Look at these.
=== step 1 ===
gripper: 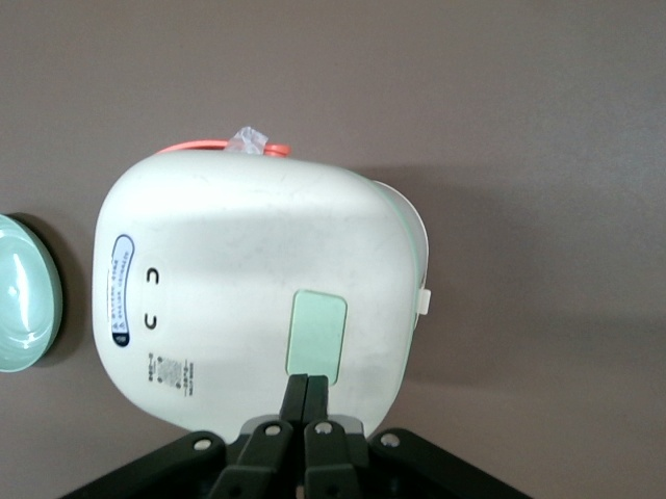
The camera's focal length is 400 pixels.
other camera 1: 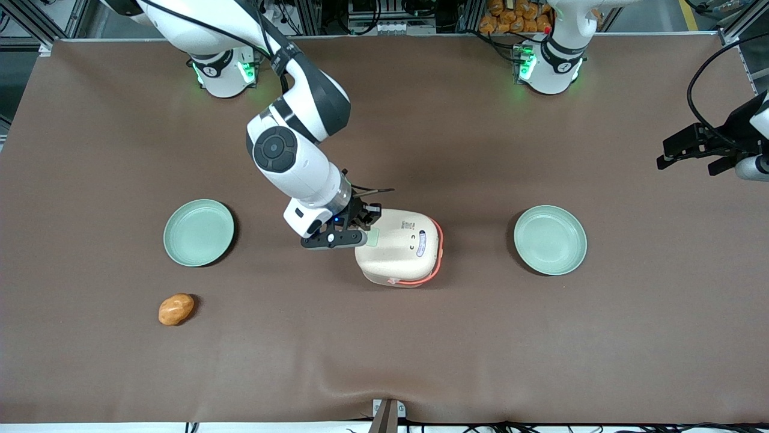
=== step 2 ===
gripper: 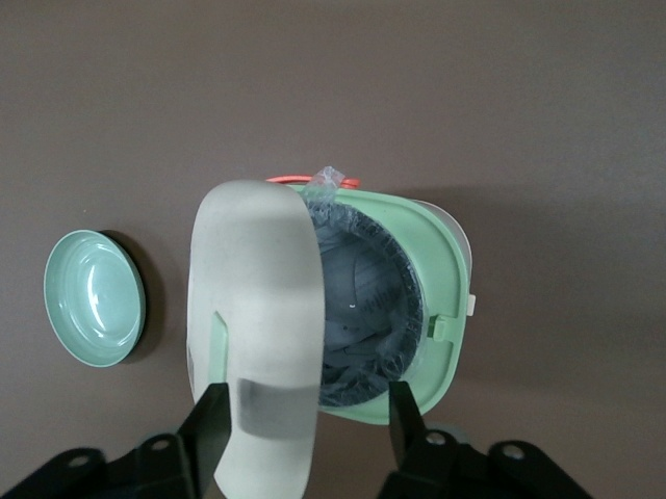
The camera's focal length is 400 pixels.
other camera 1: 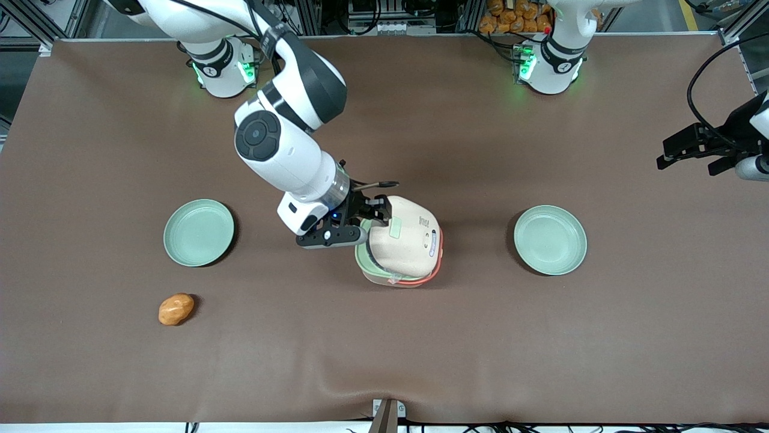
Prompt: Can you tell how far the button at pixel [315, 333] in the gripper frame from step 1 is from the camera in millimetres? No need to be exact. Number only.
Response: 189

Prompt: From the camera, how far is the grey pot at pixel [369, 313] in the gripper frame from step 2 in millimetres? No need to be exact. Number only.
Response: 244

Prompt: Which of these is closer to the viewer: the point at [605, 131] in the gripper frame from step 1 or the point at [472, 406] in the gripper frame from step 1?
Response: point at [605, 131] in the gripper frame from step 1

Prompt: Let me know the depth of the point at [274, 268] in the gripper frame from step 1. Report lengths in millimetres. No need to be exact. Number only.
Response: 188

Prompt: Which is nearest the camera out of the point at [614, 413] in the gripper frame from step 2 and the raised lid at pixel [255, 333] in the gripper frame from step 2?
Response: raised lid at pixel [255, 333] in the gripper frame from step 2

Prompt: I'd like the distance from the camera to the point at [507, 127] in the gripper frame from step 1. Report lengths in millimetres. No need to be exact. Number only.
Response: 323

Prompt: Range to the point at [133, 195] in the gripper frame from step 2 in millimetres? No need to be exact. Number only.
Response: 556

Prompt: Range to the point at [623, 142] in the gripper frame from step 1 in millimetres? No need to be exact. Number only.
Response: 301

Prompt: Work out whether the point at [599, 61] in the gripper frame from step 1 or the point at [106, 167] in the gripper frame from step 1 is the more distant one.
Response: point at [106, 167] in the gripper frame from step 1

